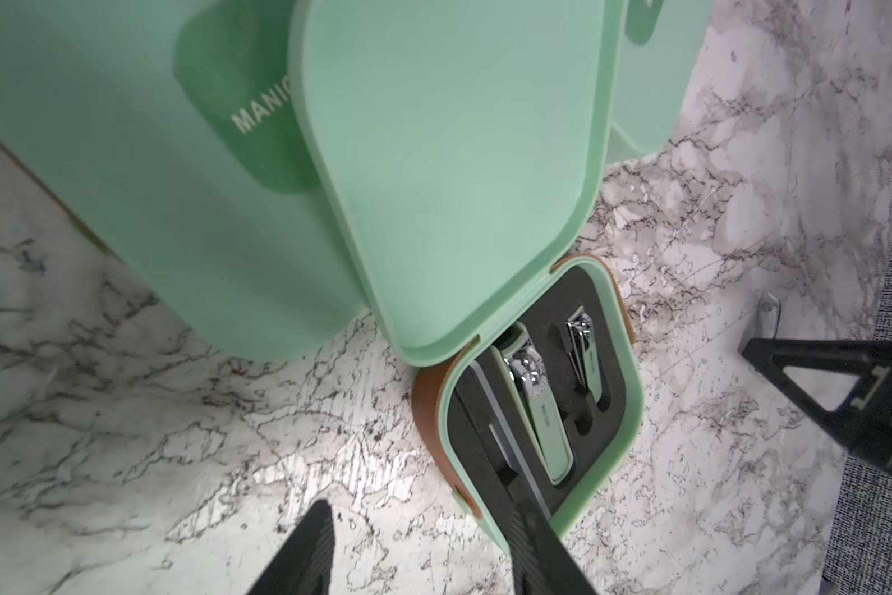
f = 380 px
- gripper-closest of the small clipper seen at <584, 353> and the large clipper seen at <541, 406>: The large clipper.
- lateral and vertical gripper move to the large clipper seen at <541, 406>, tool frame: 0.056 m right / 0.023 m down.
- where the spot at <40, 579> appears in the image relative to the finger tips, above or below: Below.
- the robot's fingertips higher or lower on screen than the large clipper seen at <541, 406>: Lower.
